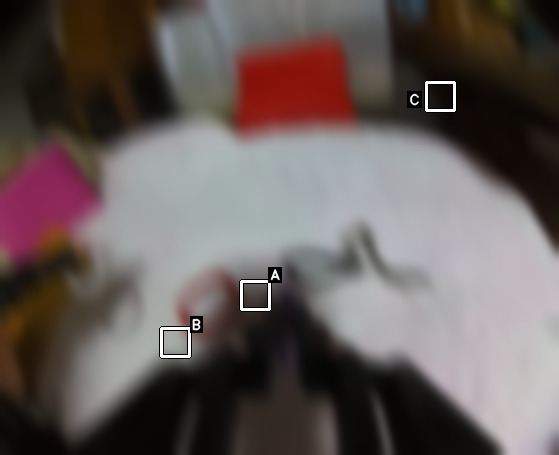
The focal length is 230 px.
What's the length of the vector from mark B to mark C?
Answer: 1120 mm
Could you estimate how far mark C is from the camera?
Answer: 645 mm
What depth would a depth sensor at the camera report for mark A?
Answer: 192 mm
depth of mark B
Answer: 165 mm
